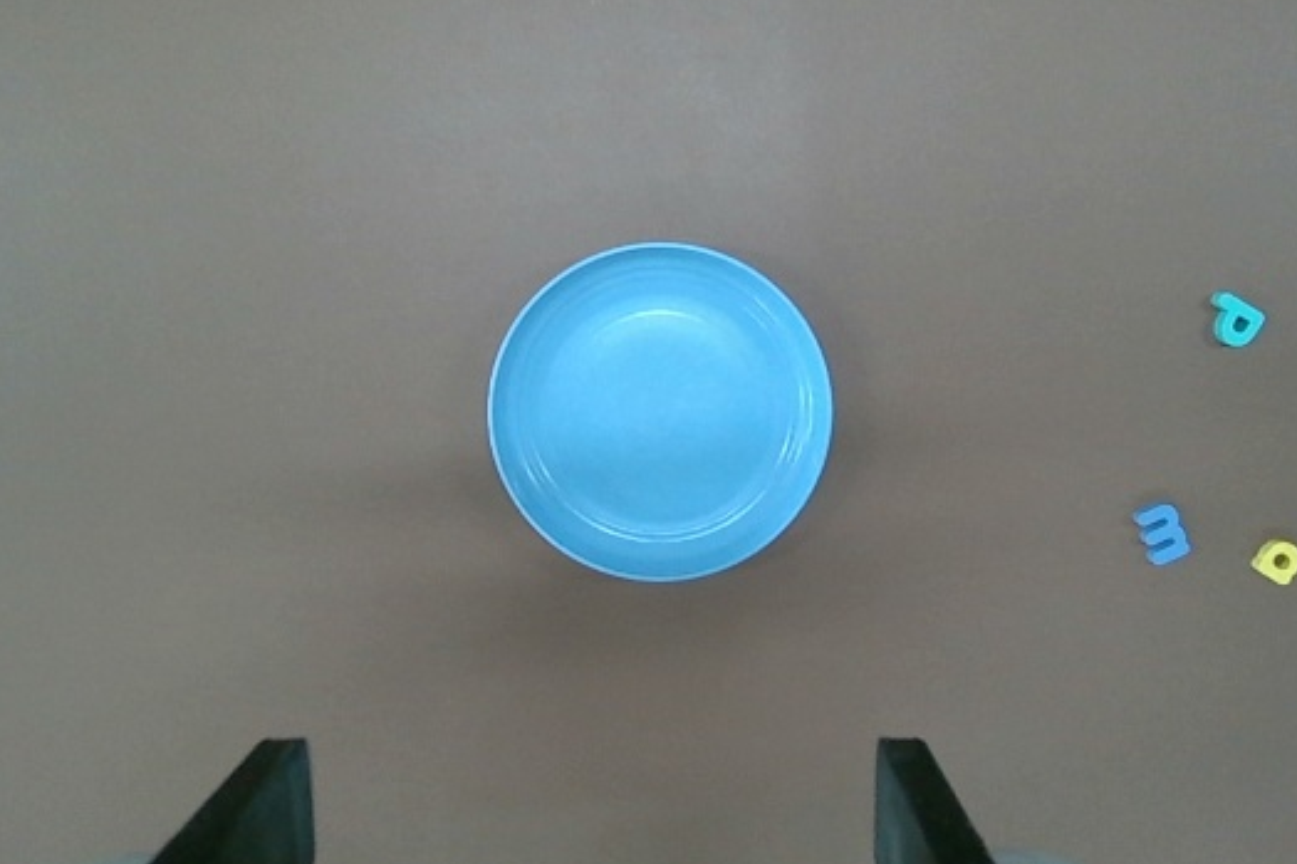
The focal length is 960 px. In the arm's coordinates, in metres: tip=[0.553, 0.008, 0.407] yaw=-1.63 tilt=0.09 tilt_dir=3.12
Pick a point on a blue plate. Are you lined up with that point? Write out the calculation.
Blue plate: pixel (662, 380)
Going straight down, the gripper lands at: (636, 379)
Offset right in the picture ~ 0.015 m
Offset up in the picture ~ -0.001 m
Picture right, in the arm's axes = (cos(yaw), sin(yaw)) = (cos(-1.63), sin(-1.63)) = (-0.059, -0.998)
Picture up, in the arm's axes = (-sin(yaw), cos(yaw)) = (0.998, -0.059)
Move = offset right * picture right + offset up * picture up = 0.015 * (-0.059, -0.998) + (-0.001) * (0.998, -0.059) = (-0.002, -0.015) m
Goal = tip + move = (0.553, 0.008) + (-0.002, -0.015) = (0.551, -0.007) m
Distance to move = sqrt((-0.002)**2 + (-0.015)**2) = 0.015 m
Lined up (within 0.02 m)? 0.015 < 0.02, so yes
